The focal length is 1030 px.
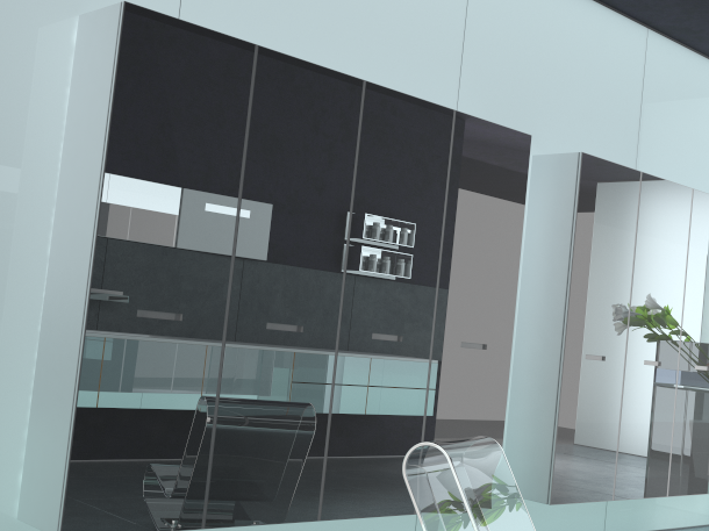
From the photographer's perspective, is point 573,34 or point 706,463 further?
point 706,463

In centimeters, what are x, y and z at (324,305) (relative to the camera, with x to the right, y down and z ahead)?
(-14, 19, 507)

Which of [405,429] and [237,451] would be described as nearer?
[237,451]

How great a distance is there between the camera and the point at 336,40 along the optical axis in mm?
5605

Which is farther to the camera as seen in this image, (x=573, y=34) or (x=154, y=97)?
(x=573, y=34)

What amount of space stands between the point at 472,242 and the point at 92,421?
245 centimetres

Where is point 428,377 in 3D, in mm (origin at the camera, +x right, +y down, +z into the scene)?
(401, 605, 5582)

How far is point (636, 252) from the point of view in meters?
6.91

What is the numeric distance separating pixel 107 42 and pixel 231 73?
1.90 ft

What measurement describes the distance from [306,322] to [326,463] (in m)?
0.72

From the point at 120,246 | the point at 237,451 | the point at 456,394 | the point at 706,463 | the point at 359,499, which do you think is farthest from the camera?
the point at 706,463

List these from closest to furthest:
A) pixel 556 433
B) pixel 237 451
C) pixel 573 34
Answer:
pixel 237 451 < pixel 556 433 < pixel 573 34

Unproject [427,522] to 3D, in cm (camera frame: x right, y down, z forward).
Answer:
(31, 109, 437)

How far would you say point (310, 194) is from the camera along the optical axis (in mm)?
4992

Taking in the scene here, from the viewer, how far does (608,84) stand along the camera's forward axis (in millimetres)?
7335

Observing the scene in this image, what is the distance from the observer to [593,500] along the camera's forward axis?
665 centimetres

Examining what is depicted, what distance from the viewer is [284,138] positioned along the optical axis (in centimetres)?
487

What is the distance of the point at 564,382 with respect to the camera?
6.40m

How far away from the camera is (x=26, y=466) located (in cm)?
445

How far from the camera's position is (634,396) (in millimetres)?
6938

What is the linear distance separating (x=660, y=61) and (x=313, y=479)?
4551 mm

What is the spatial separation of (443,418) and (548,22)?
2850 millimetres

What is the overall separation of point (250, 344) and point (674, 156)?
14.8ft
